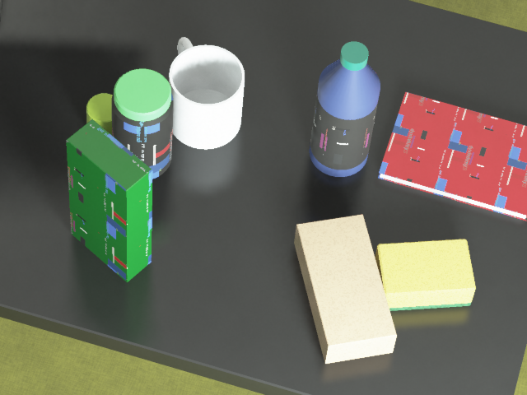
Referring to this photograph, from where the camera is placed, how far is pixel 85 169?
203.6 centimetres

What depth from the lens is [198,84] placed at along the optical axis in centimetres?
228.6

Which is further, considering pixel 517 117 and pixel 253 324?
pixel 517 117

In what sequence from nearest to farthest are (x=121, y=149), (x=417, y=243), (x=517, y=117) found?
1. (x=121, y=149)
2. (x=417, y=243)
3. (x=517, y=117)

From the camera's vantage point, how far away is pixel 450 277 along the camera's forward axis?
2.136m

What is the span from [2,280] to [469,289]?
517 mm

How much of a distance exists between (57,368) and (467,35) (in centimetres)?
87.9

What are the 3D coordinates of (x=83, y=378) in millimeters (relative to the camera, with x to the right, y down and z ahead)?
(-267, 268, 2869)

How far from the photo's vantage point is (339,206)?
2.224 m

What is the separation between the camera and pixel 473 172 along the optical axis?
2.245 metres

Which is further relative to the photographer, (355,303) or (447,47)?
(447,47)

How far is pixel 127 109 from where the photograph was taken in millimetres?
2115

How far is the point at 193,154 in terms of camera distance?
2.250 m

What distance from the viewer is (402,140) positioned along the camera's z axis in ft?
7.425

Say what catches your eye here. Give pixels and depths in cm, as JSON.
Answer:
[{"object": "mug", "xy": [206, 95], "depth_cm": 229.1}, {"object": "sponge", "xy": [426, 274], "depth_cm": 213.7}]

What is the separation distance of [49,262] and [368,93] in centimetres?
40.2

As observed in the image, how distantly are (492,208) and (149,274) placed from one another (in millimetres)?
404

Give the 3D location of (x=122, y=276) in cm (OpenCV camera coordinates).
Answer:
(-15.7, 8.7, 215.1)
